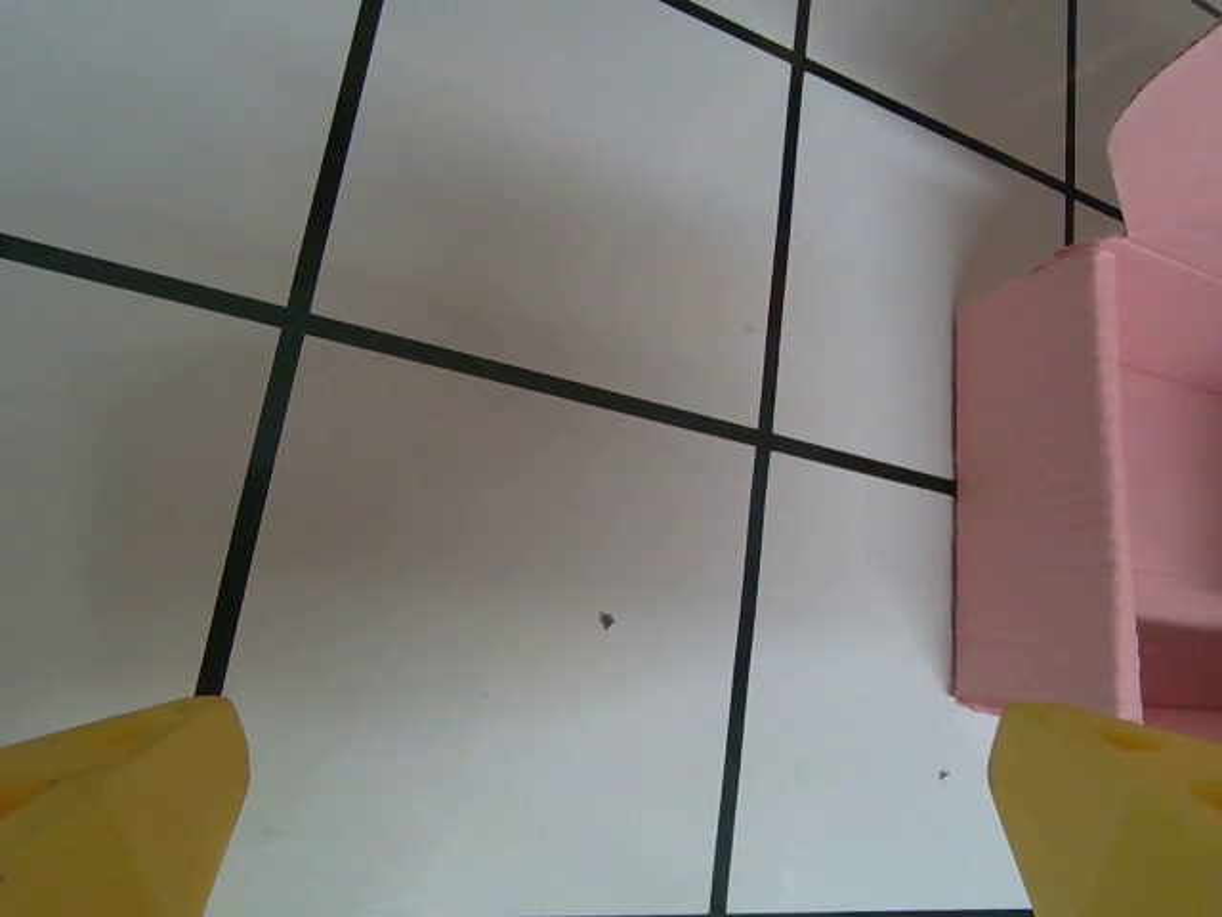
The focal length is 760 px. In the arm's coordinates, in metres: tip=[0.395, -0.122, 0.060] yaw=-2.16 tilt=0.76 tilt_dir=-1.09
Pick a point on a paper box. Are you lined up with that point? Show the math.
Paper box: pixel (1089, 363)
Where the gripper would land if lowered straight down: (502, 694)
Offset right in the image ≈ 0.114 m
Offset up in the image ≈ 0.067 m
Image right, in the arm's axes = (cos(yaw), sin(yaw)) = (cos(-2.16), sin(-2.16)) = (-0.556, -0.831)
Image up, in the arm's axes = (-sin(yaw), cos(yaw)) = (0.831, -0.556)
Move = offset right × image right + offset up × image up = 0.114 × (-0.556, -0.831) + 0.067 × (0.831, -0.556) = (-0.008, -0.132) m
Goal = tip + move = (0.395, -0.122) + (-0.008, -0.132) = (0.387, -0.254) m
Distance to move = √((-0.008)² + (-0.132)²) = 0.132 m
Lined up (within 0.02 m)? 0.132 ≥ 0.02, so no
